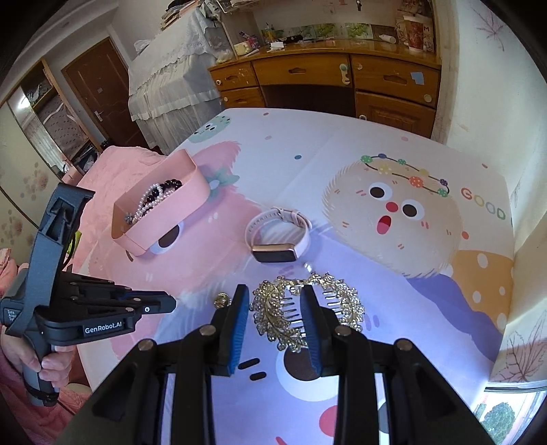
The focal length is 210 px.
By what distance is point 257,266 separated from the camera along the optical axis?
0.215 m

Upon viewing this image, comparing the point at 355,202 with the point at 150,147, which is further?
the point at 150,147

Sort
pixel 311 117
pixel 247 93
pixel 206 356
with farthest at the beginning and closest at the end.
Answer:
pixel 247 93, pixel 311 117, pixel 206 356

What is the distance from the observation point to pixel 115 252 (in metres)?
0.307

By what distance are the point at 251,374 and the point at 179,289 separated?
0.130m

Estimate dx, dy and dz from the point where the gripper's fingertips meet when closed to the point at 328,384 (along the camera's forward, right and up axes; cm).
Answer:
(0.8, 4.3, -8.6)

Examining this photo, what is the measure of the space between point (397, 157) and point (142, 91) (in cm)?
216.5

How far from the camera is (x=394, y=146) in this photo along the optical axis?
0.845 ft

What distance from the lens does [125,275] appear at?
0.875 ft

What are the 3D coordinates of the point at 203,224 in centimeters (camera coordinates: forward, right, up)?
(27.1, -9.5, 1.6)

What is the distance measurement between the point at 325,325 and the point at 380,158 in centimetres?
25.8

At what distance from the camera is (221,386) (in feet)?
0.509

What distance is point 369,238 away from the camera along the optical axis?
197mm

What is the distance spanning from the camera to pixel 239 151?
344mm

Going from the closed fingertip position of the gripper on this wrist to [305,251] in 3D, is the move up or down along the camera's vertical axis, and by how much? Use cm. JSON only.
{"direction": "up", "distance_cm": 2.0}

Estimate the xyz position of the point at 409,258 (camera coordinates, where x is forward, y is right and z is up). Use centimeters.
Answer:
(17.3, 13.2, -2.2)

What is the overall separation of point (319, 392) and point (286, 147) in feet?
1.066

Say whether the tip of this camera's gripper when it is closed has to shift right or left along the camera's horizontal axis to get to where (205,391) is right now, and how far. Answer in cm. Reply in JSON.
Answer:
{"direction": "left", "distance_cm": 2.1}

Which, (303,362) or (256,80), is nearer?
(303,362)

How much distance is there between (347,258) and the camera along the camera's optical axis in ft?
0.633

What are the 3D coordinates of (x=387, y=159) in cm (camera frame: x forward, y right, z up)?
(24.8, 15.8, 10.7)

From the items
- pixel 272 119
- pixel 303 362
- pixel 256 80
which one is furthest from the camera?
pixel 256 80

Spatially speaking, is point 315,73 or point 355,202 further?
point 315,73

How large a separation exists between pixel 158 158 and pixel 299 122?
0.711 meters

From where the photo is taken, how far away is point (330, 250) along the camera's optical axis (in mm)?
203

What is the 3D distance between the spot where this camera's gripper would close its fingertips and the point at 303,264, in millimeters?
80

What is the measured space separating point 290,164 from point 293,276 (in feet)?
0.548
